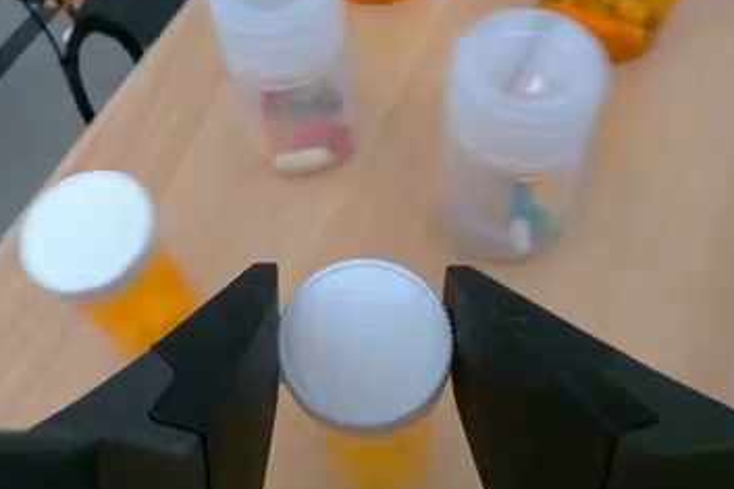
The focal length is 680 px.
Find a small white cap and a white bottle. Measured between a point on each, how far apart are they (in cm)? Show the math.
Small white cap: at (88, 229), depth ≈ 12.7 cm
White bottle: at (527, 84), depth ≈ 13.5 cm
Gap across the image ≈ 9.0 cm
Depth gap = 13.5 − 12.7 = 0.8 cm
Distance = √(gap across the image² + depth gap²) = √(9.0² + 0.8²) = 9.0 cm
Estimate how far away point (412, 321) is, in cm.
10.3
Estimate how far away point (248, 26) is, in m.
0.157
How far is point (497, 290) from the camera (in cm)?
9.3
